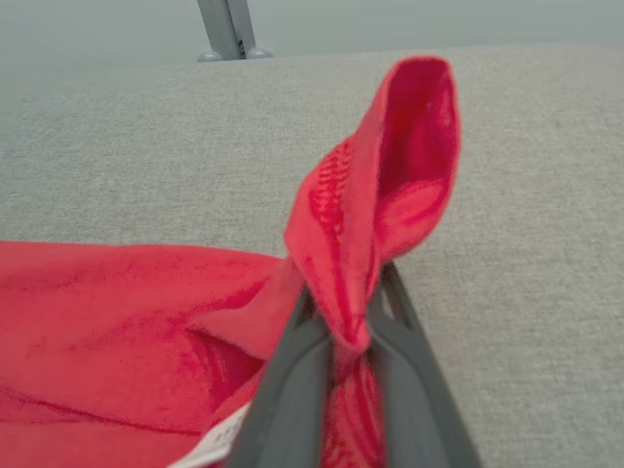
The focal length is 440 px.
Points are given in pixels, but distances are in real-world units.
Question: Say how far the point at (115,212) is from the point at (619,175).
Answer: A straight line from the point at (115,212) to the point at (619,175) would be 24.9 centimetres long.

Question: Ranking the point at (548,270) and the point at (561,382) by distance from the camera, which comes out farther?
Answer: When the point at (548,270) and the point at (561,382) are compared by camera distance, the farther is the point at (548,270).

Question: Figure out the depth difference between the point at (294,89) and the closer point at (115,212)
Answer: The depth of the point at (294,89) exceeds that of the point at (115,212) by 7.6 centimetres.

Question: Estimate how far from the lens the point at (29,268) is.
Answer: In camera coordinates, the point at (29,268) has a depth of 18.2 centimetres.

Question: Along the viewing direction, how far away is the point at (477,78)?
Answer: From the lens, the point at (477,78) is about 28.3 centimetres away.

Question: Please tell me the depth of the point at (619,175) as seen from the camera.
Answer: From where the picture was taken, the point at (619,175) is about 20.3 centimetres away.

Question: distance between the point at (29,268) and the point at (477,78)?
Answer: The vector from the point at (29,268) to the point at (477,78) has a length of 27.1 centimetres.

